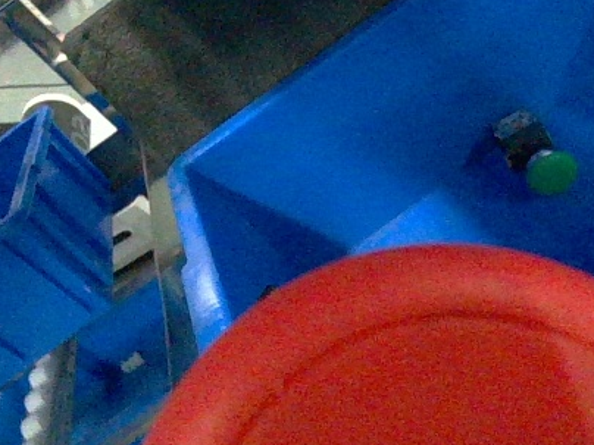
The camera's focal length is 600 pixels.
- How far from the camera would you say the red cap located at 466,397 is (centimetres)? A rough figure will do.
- 8 cm from the camera.
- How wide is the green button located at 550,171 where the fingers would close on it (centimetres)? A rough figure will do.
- Somewhere near 4 cm.
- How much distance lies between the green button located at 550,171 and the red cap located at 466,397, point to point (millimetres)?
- Straight line: 383 mm.
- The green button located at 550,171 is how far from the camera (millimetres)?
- Looks like 431 mm.
